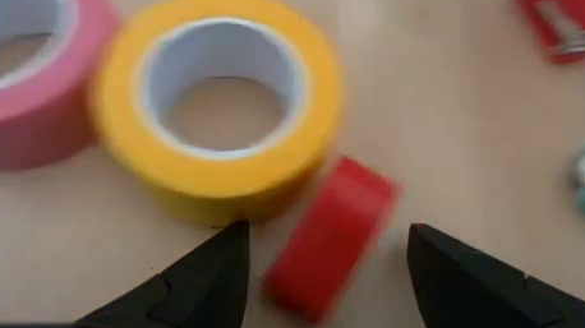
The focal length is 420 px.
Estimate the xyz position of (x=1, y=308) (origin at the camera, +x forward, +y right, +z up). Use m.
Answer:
(0.096, -0.068, -0.034)

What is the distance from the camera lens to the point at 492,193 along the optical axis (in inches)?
4.62

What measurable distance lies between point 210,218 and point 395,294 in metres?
0.05

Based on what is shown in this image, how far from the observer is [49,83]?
9.5cm

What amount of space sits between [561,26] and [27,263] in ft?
0.55

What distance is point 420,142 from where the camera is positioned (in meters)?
0.12

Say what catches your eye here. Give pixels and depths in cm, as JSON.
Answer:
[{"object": "small red block", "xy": [327, 239], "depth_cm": 9.2}, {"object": "yellow tape roll", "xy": [222, 104], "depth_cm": 12.3}]

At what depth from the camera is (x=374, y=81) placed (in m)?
0.13

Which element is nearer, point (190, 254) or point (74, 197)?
point (190, 254)

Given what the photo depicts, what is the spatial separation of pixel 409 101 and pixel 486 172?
31 mm

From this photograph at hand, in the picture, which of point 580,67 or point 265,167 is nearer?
point 265,167

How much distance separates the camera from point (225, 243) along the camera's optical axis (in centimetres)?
9.0

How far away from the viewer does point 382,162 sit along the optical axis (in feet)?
0.39

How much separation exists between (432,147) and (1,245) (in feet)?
0.39

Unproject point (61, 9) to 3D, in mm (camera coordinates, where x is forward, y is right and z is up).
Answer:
(105, -58, 39)

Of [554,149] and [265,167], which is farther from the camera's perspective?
[554,149]

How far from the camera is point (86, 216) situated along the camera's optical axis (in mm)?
106

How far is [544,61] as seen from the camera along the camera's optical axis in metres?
0.14
